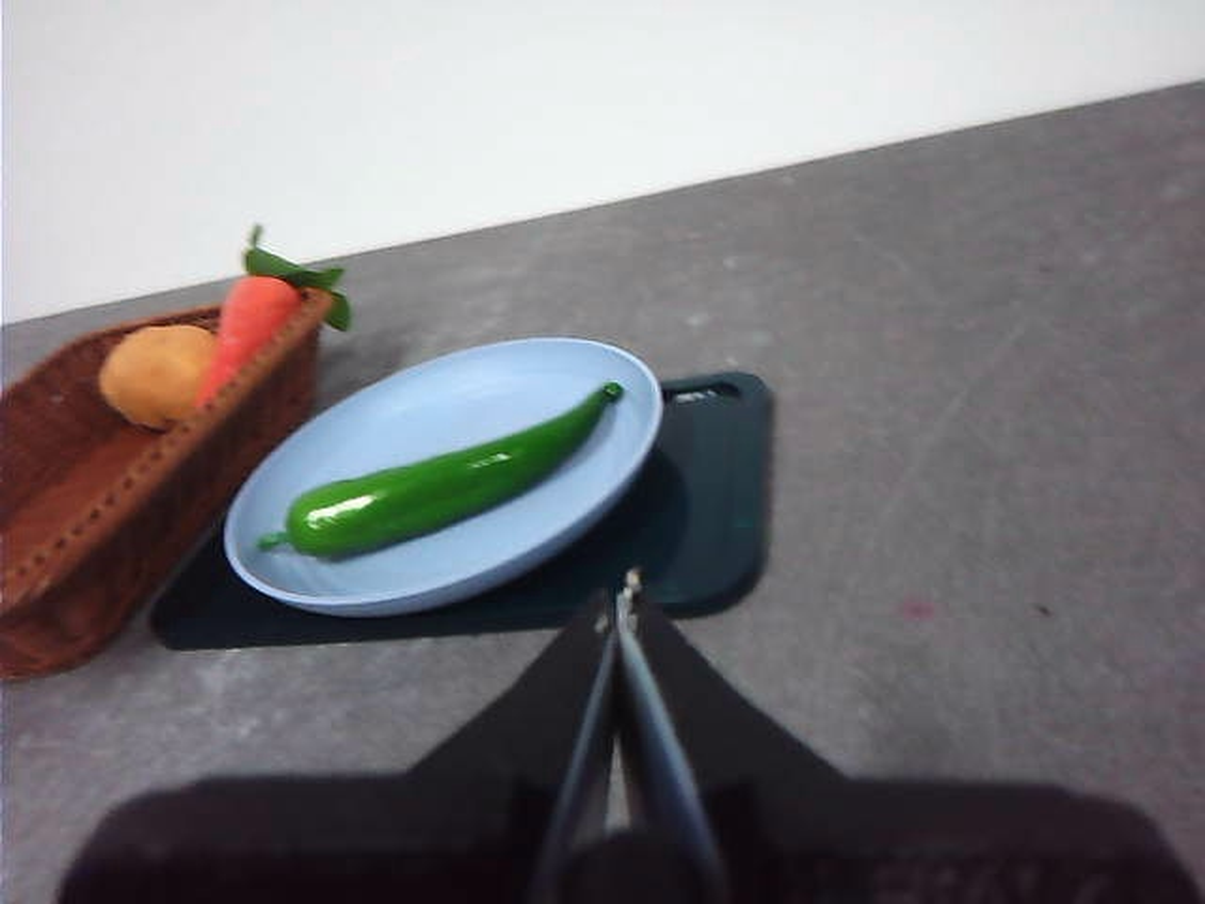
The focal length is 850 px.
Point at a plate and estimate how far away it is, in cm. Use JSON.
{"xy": [471, 396], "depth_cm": 44.7}
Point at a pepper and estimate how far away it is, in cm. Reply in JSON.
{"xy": [386, 507], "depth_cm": 35.0}
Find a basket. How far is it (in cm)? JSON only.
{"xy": [106, 498], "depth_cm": 34.5}
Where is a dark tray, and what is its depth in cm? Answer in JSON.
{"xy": [688, 522], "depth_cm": 33.5}
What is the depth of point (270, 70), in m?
0.715
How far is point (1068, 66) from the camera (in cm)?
63.3
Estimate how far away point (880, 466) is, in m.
0.341
